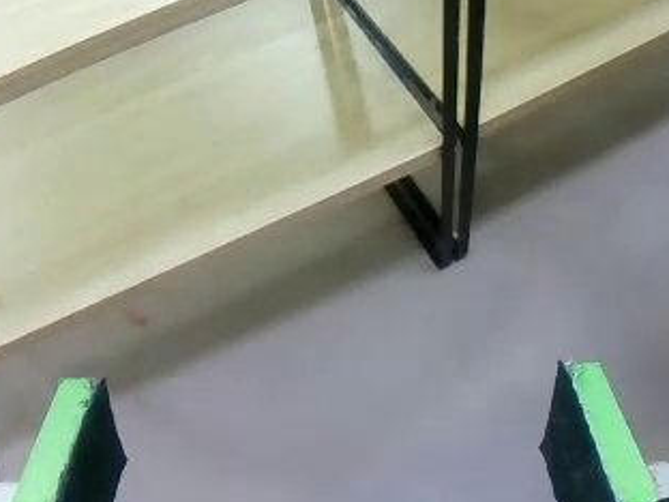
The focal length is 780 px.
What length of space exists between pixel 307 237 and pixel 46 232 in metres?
0.230

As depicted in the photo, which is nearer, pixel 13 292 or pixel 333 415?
pixel 13 292

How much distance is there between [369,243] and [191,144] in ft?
0.624

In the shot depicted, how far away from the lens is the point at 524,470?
20.81 inches

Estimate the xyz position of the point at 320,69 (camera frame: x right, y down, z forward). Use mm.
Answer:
(-9, -123, 520)

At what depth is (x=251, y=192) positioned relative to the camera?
47.3 centimetres

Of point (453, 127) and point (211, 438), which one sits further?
point (211, 438)

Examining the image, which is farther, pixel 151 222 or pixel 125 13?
pixel 151 222

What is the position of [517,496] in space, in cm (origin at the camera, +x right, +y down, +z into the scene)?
(12.8, 17.4, 52.0)

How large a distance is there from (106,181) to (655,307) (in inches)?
16.52

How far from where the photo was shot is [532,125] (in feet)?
2.201

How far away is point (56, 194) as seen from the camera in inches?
19.17

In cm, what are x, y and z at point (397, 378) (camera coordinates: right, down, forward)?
(4.7, 9.5, 57.2)

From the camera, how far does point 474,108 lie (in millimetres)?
456

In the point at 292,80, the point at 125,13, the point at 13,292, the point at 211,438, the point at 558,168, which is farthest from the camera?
the point at 558,168

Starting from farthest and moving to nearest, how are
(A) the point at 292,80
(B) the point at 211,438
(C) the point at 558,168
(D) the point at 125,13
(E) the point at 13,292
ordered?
1. (C) the point at 558,168
2. (B) the point at 211,438
3. (A) the point at 292,80
4. (E) the point at 13,292
5. (D) the point at 125,13

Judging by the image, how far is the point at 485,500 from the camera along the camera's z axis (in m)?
0.521

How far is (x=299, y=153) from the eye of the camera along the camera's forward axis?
19.03 inches

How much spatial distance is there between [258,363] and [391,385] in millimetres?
102

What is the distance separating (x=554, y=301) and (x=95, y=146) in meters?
0.359

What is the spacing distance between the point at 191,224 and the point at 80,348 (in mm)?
207

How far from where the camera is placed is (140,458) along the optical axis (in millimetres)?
557

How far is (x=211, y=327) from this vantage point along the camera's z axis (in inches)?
23.81
